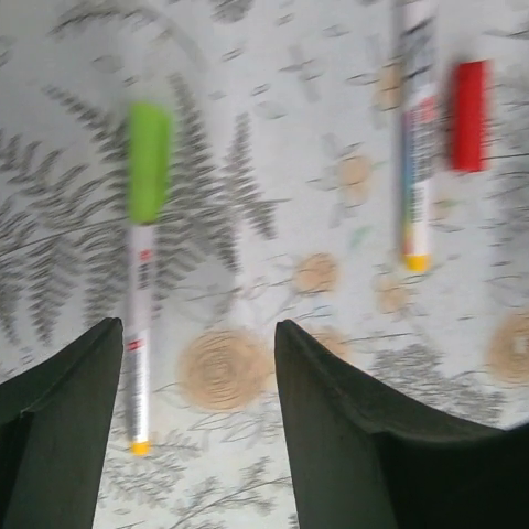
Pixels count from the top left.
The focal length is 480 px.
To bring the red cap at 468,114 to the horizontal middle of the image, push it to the left.
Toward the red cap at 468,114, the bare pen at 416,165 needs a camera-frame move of 15 mm to the right, 17 mm up and 12 mm back.
